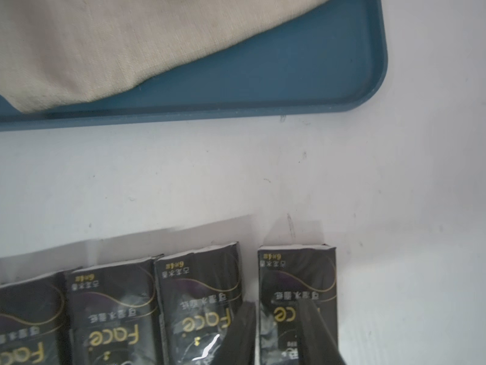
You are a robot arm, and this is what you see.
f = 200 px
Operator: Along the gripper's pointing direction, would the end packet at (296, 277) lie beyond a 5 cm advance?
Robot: No.
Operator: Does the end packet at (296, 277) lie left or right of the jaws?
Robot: right
